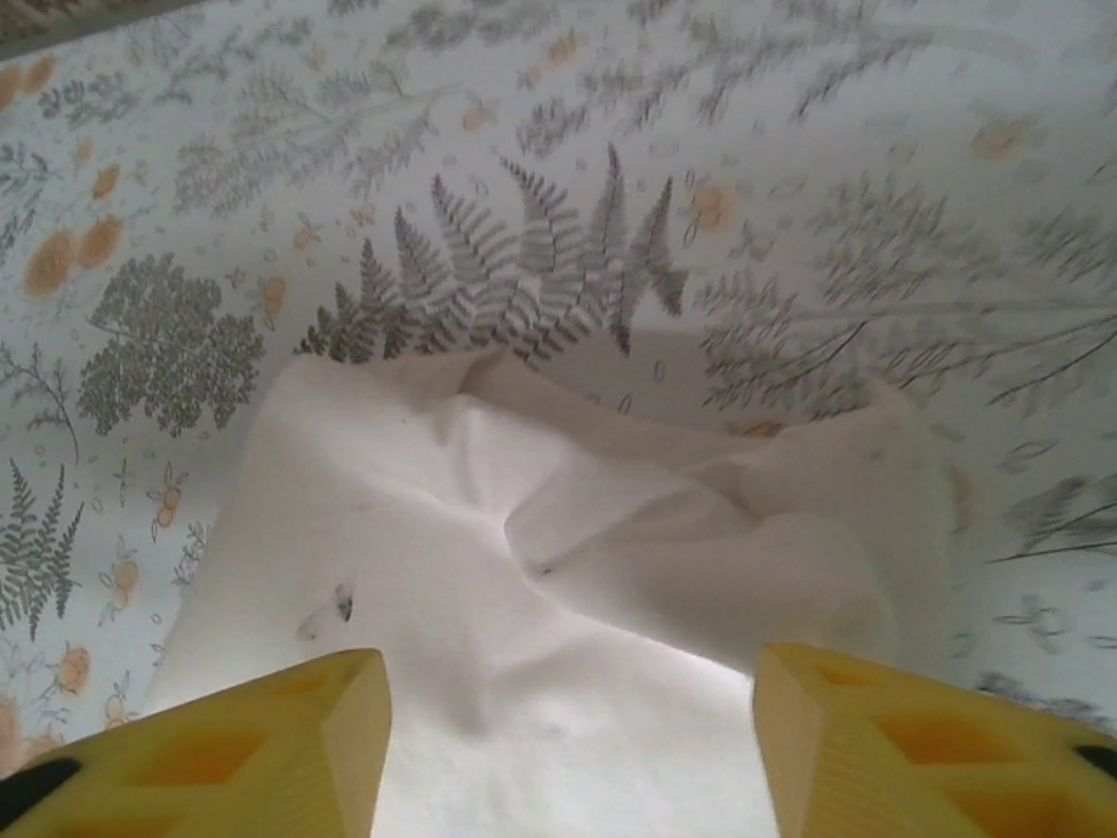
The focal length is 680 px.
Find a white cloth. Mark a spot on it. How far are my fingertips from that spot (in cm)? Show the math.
Where the fingertips would meet: pixel (572, 678), depth ~ 9.3 cm
White cloth: pixel (552, 559), depth ~ 14.9 cm
Forward = object depth - fingertip depth = 14.9 - 9.3 = 5.6 cm
Right of the fingertips ~ -0.4 cm
Down from the fingertips ~ -0.5 cm
Straight-line distance = sqrt(forward**2 + right**2 + down**2) = sqrt(5.6**2 + (-0.4)**2 + (-0.5)**2) = 5.6 cm
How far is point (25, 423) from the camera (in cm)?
33.7
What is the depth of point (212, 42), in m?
0.36
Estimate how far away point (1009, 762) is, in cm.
6.2
